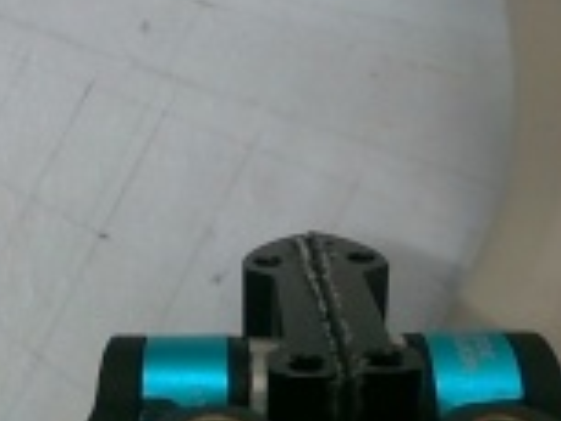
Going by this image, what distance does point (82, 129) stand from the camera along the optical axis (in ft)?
0.479

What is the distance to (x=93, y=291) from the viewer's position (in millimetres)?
133

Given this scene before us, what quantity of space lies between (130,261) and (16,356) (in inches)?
1.07

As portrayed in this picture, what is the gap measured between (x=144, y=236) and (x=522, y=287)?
0.199 ft

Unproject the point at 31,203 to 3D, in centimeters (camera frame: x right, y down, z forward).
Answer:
(-4.6, -0.1, 14.6)

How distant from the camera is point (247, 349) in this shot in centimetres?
8.3

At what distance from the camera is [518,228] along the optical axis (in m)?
0.107

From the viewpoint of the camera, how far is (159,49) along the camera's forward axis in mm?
144

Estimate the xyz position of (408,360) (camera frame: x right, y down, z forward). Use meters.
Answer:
(0.012, 0.014, 0.074)

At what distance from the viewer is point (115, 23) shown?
0.151 meters

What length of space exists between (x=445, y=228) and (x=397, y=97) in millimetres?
22

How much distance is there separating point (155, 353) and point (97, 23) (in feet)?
0.289

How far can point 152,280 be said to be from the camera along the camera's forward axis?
129mm

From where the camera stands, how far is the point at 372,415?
0.073 metres

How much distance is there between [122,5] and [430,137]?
6.8cm

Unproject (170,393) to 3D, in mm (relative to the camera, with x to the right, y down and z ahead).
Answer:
(-12, 19, 81)

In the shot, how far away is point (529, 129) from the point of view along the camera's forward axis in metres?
0.111
